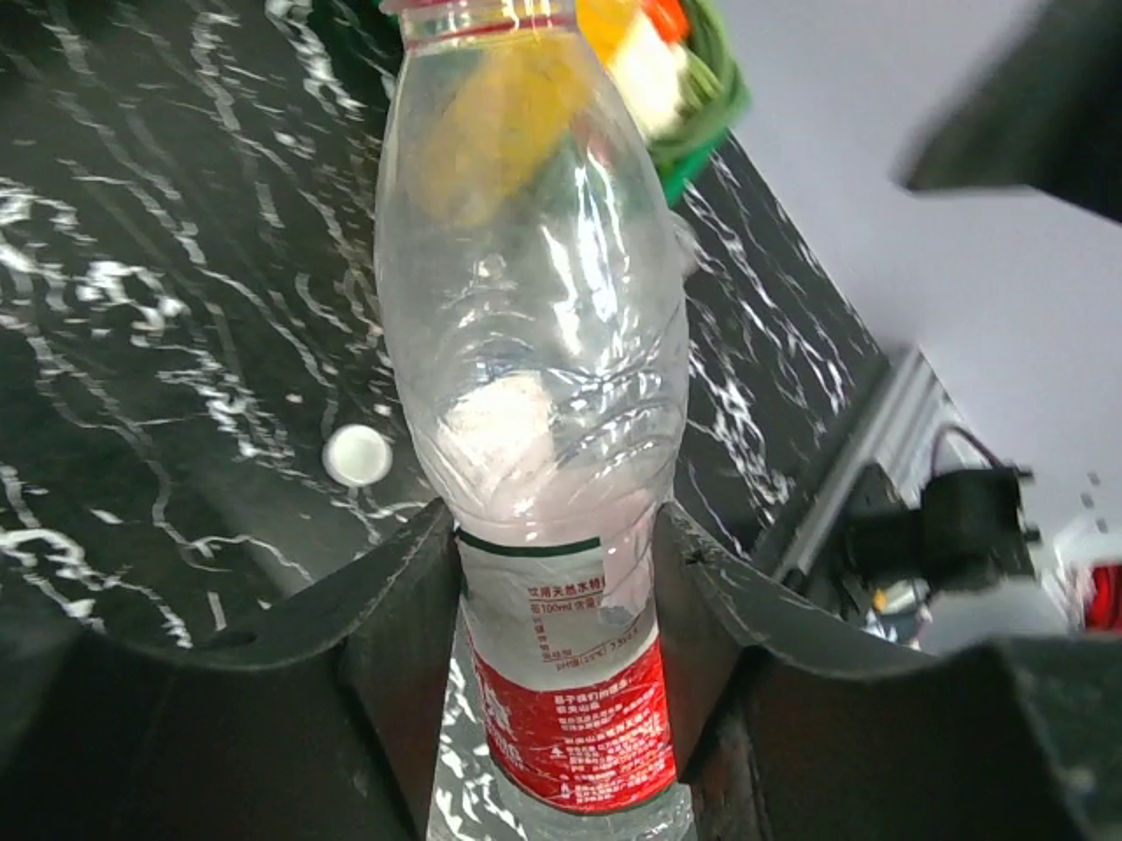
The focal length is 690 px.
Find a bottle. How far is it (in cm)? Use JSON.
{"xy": [528, 261], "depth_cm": 10.6}
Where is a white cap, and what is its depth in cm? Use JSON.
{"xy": [356, 454], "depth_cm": 37.0}
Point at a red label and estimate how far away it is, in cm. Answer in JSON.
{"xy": [589, 749], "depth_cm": 14.7}
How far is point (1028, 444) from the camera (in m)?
0.78
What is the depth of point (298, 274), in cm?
38.5
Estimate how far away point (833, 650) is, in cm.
7.1
